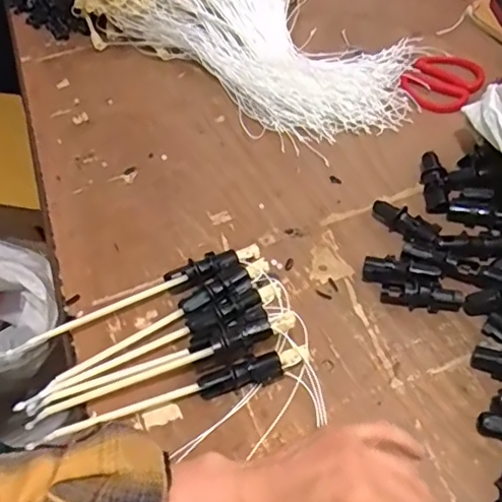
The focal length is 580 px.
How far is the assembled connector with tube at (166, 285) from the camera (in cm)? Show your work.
Opposite edges: (16, 348), (259, 249)
Real span ≈ 23.1 cm
Span in pixels = √((259 - 16)² + (348 - 249)²) = 262 px
Distance from the camera = focal length × real span / span in pixels = 580 × 23.1 / 262 = 51.1 cm
